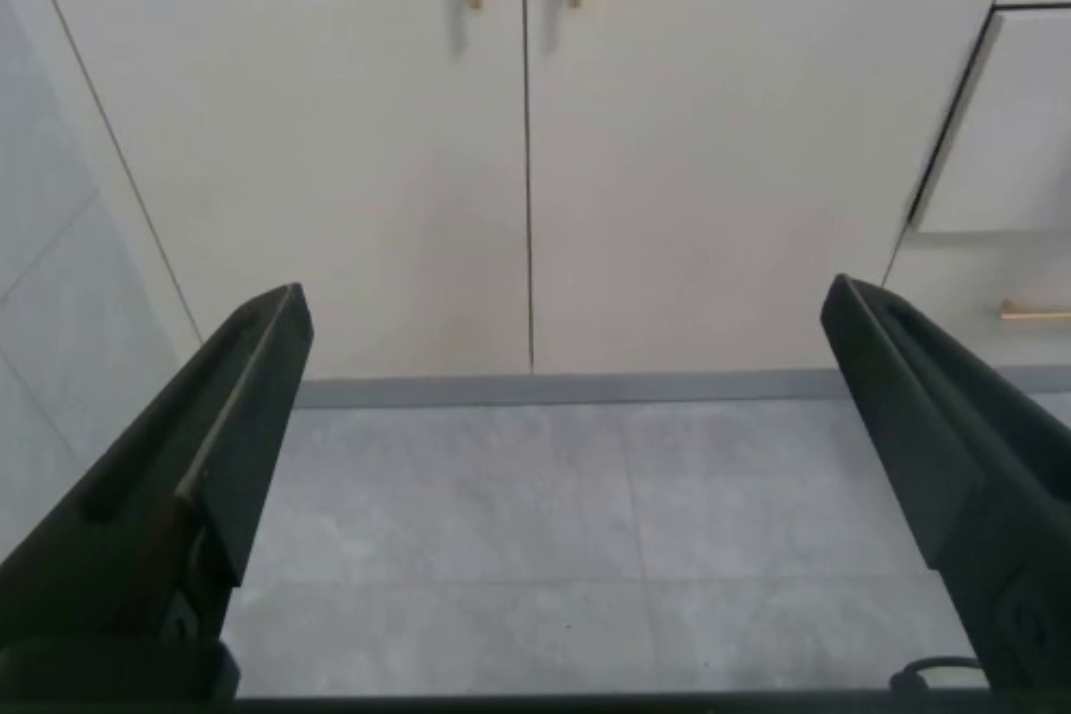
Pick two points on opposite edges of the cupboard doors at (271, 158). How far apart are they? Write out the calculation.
Real size ≈ 39.4 cm
Edge pixels: (125, 158), (525, 158)
Size in the image = 525 − 125 = 400 px
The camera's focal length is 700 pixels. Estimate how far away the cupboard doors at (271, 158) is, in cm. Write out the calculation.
Depth = focal length × real size ÷ size in the image = 700 × 39.4 ÷ 400 = 69.0 cm
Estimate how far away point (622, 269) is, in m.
0.797
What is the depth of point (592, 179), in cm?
71.4
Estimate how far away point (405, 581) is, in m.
0.823
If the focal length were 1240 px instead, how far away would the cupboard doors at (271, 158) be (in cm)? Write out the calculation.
Depth = focal length × real size ÷ size in the image = 1240 × 39.4 ÷ 400 = 122.1 cm
